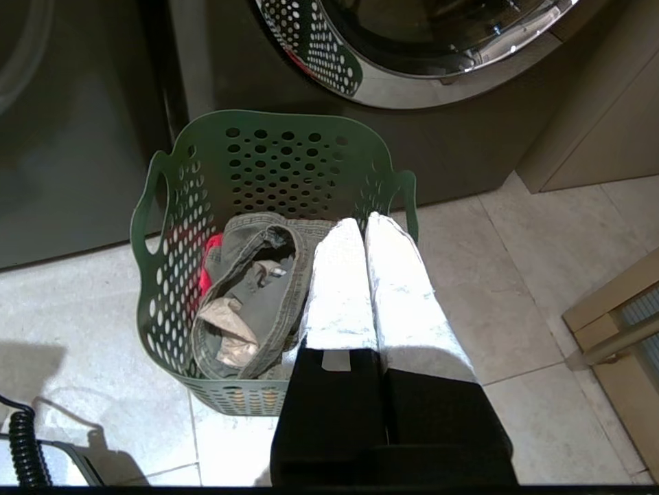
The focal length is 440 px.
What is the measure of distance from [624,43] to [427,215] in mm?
453

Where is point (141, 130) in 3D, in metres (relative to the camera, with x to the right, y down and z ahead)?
(-0.268, -0.167, 0.638)

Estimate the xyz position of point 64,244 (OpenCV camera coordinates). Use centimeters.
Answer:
(-45.0, -0.5, 75.4)

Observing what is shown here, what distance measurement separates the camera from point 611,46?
754 millimetres

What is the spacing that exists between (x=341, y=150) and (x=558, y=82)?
40.5 centimetres

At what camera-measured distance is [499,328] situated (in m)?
0.866

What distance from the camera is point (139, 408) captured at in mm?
678

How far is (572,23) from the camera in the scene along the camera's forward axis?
2.083 ft

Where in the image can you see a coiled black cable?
(22,447)

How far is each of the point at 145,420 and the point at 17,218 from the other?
1.189ft

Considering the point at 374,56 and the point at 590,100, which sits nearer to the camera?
the point at 374,56

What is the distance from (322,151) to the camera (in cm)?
68.8

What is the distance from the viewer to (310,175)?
73.0 cm

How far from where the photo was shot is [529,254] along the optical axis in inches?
37.87

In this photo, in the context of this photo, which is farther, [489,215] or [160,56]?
[489,215]

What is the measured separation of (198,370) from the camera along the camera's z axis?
658 millimetres

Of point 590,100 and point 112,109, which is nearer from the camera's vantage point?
point 112,109

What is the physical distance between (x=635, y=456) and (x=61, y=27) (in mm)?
1058
